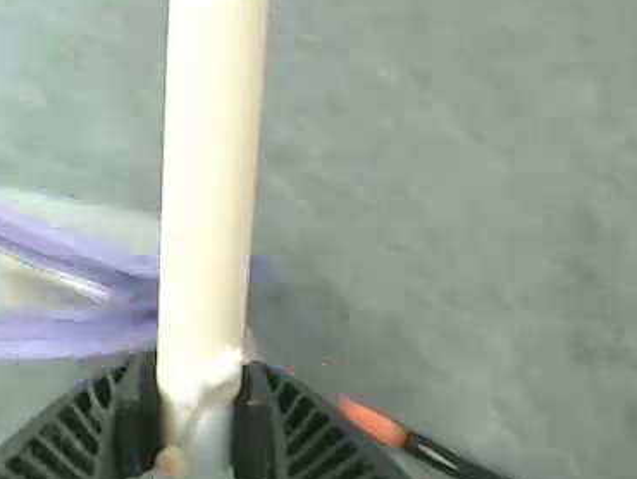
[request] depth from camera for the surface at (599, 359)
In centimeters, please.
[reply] 36.9
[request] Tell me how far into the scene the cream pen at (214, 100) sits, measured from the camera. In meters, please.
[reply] 0.113
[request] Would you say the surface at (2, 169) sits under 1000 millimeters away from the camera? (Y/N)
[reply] Y
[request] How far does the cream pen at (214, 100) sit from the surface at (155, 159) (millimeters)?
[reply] 310
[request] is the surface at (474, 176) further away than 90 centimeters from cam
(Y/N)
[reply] N
